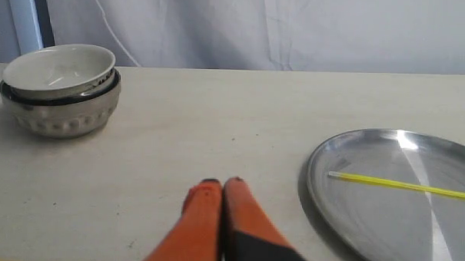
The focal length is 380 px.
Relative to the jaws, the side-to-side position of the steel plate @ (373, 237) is 14.8 centimeters to the right.
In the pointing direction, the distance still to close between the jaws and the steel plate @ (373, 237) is 20.0 centimeters.
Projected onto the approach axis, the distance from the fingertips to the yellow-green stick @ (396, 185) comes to 27.8 centimeters.
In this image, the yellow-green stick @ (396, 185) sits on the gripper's right.
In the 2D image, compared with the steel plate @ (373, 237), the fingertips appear higher.
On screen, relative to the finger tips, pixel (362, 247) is lower.
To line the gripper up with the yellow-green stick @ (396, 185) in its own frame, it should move 20.3 centimeters to the right and 16.9 centimeters down.
